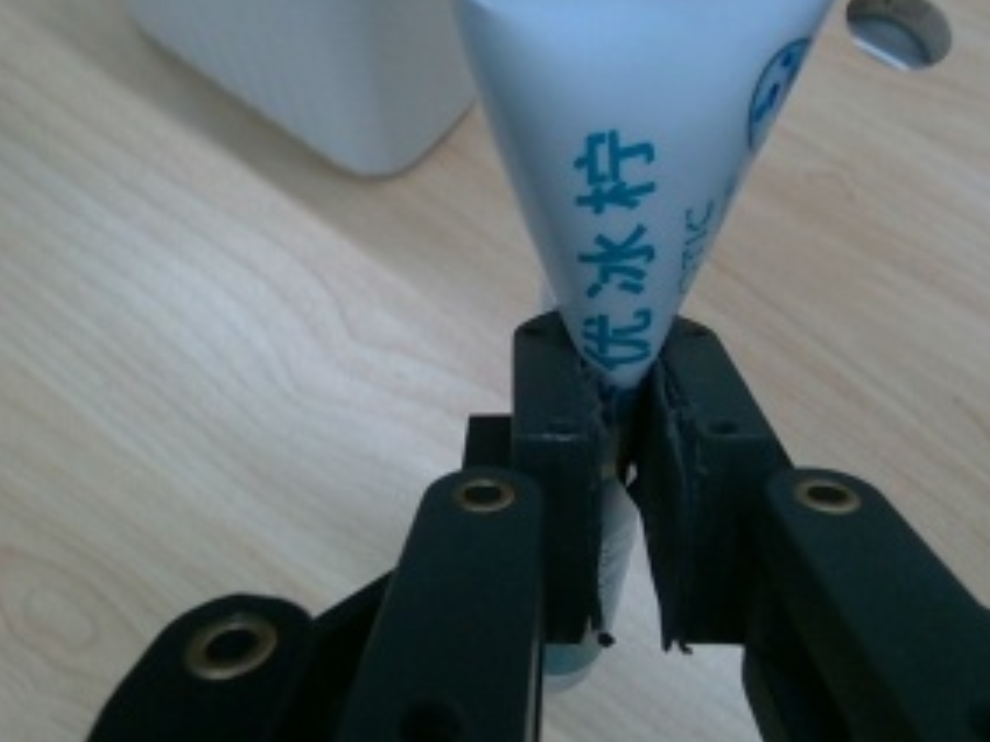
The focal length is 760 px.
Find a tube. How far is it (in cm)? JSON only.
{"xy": [659, 117], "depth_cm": 6.5}
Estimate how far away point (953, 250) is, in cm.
30.0
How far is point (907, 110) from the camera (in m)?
0.326
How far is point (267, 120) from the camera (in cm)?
29.4
